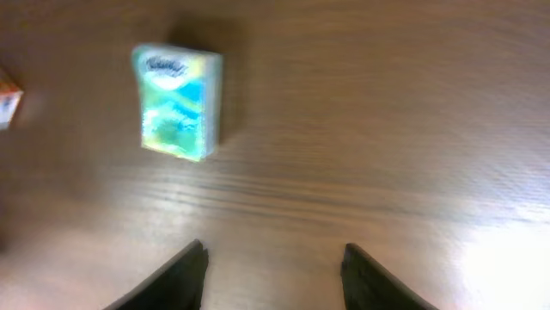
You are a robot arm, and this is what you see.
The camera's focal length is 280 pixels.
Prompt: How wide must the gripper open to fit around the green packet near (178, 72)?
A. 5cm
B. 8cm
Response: A

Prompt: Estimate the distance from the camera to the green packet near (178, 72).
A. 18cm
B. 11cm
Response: A

